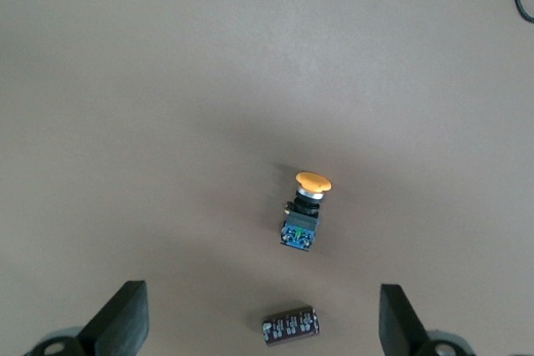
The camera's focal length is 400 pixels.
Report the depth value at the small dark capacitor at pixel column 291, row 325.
about 44.9 cm
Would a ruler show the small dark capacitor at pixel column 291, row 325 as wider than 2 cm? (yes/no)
yes
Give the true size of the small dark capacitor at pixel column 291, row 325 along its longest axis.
about 6.3 cm
